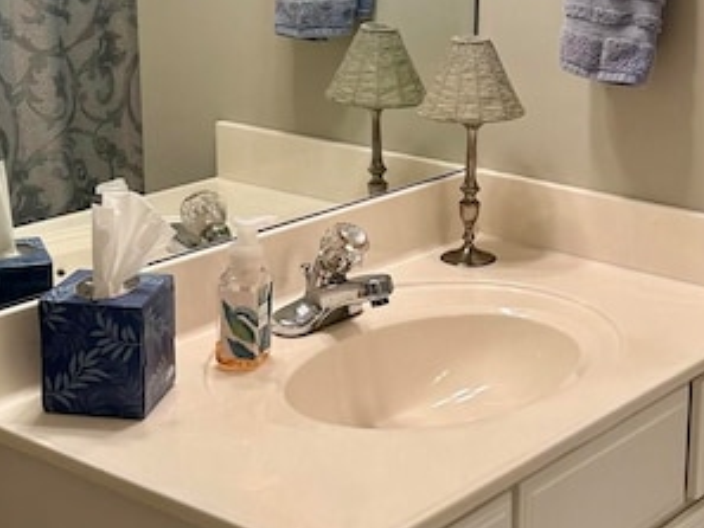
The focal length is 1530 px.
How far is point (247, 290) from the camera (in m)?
1.814
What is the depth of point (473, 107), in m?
2.158
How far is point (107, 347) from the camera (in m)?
1.662
